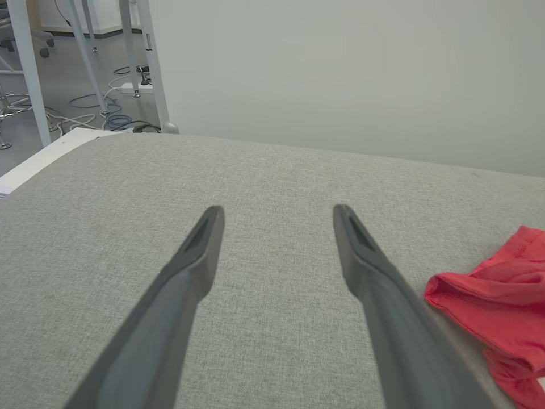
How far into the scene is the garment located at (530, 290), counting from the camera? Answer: 19.4 cm
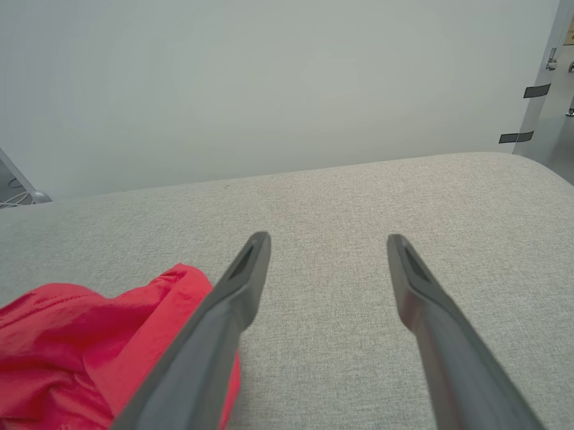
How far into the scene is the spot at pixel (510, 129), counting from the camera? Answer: 54.6 cm
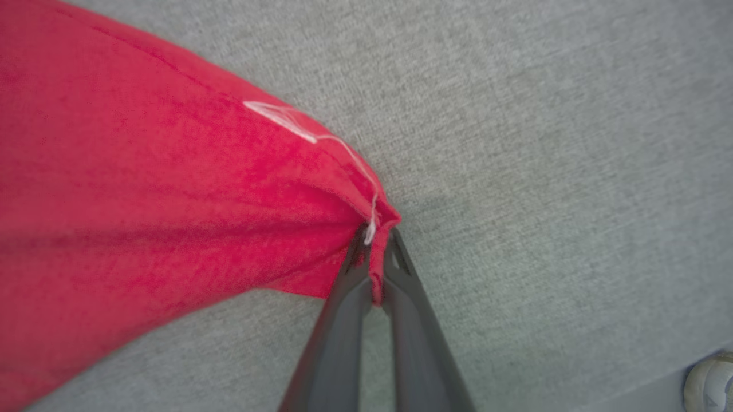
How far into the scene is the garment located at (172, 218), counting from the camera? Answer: 8.8 cm
